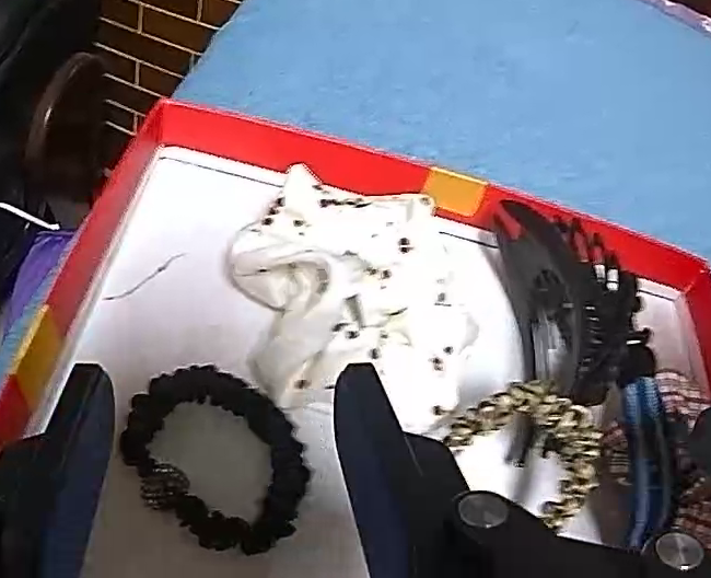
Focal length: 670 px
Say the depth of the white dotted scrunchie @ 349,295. around 8.3 inches
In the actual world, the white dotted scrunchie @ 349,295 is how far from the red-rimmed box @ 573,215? around 4.9 inches
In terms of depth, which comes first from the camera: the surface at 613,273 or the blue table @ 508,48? the surface at 613,273
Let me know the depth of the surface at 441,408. around 7.9 inches
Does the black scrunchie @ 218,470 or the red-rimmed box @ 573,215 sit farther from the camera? the red-rimmed box
